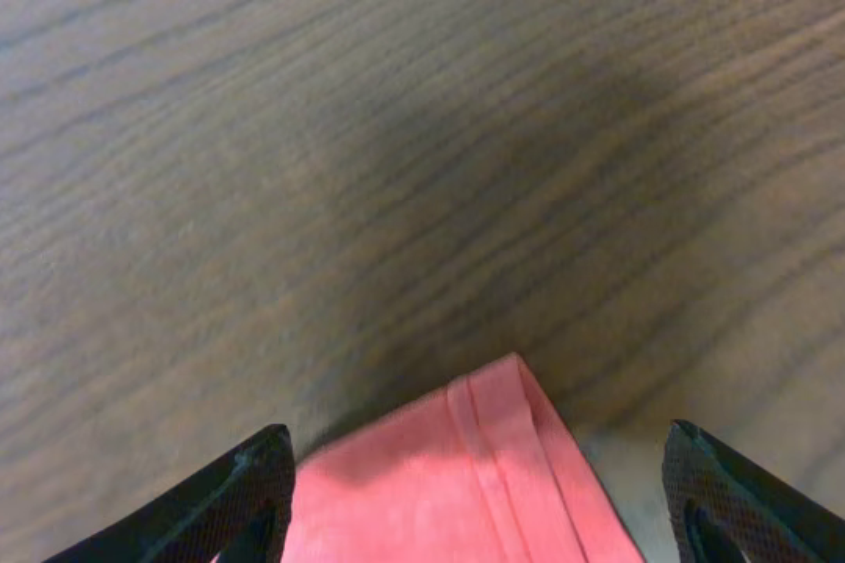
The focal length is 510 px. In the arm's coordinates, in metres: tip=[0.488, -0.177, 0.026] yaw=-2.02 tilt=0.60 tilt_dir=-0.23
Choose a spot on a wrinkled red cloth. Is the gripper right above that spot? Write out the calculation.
Wrinkled red cloth: at (459, 484)
Where the gripper would land: (493, 438)
Gap right in the image ≈ -0.009 m
Gap up in the image ≈ -0.012 m
Image right, in the arm's axes = (cos(yaw), sin(yaw)) = (cos(-2.02), sin(-2.02)) = (-0.434, -0.901)
Image up, in the arm's axes = (-sin(yaw), cos(yaw)) = (0.901, -0.434)
Move = gap right × image right + gap up × image up = -0.009 × (-0.434, -0.901) + (-0.012) × (0.901, -0.434) = (-0.007, 0.013) m
Goal = tip + move = (0.488, -0.177) + (-0.007, 0.013) = (0.481, -0.164) m
Distance to move = √((-0.007)² + 0.013²) = 0.015 m
Lined up (within 0.02 m)? 0.015 < 0.02, so yes
